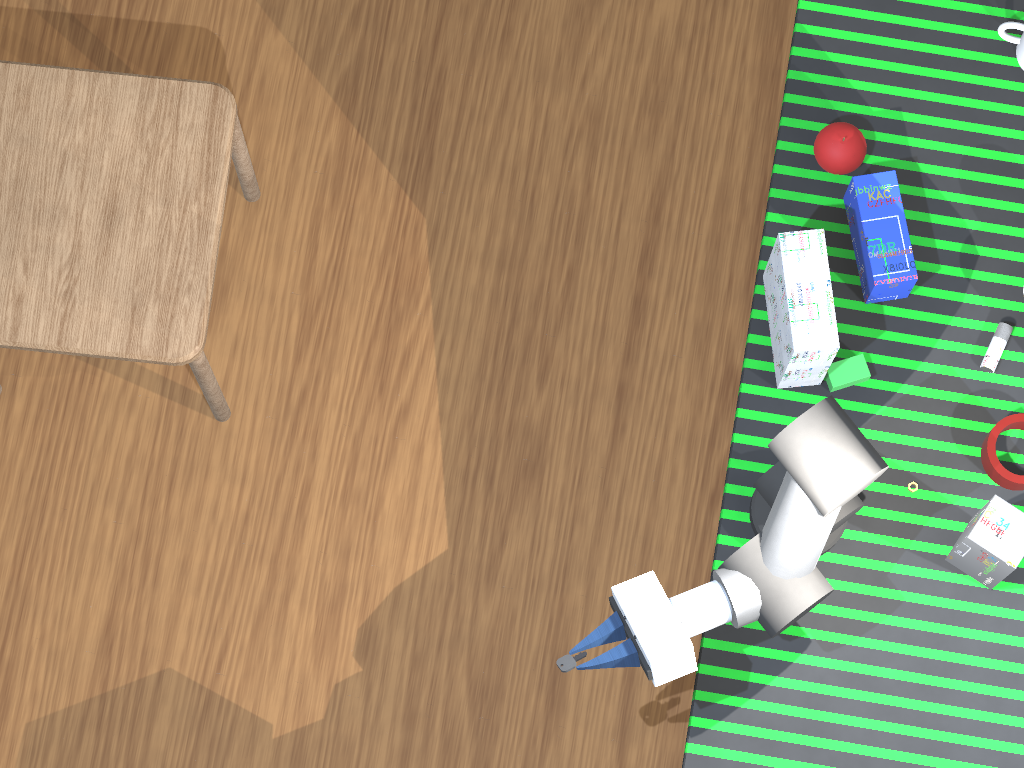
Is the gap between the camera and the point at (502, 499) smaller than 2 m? No
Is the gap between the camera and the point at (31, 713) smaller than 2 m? No
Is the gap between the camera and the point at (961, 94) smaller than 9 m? Yes
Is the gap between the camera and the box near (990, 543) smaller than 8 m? Yes
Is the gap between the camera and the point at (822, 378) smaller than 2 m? No
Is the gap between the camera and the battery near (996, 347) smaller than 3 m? No
